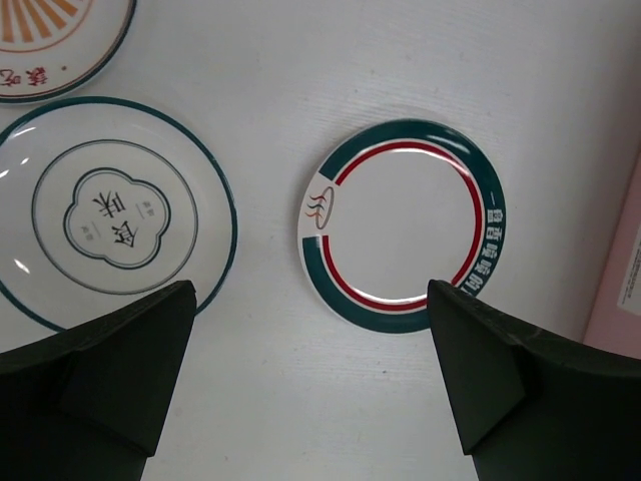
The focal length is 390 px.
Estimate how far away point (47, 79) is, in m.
0.267
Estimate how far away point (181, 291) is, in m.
0.138
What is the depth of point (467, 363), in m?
0.110
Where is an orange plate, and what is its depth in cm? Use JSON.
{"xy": [51, 40], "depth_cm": 26.4}
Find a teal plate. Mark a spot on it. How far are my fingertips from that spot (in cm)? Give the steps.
Where the fingertips would meet: pixel (307, 288), depth: about 14.9 cm
Teal plate: pixel (400, 224), depth: about 33.3 cm
Ahead = object depth - fingertip depth = 33.3 - 14.9 = 18.4 cm
Right of the fingertips: about 7.1 cm
Down from the fingertips: about -3.4 cm
Distance = sqrt(ahead^2 + right^2 + down^2) = sqrt(18.4^2 + 7.1^2 + (-3.4)^2) = 20.0 cm
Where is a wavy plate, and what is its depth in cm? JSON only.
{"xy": [105, 216], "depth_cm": 29.2}
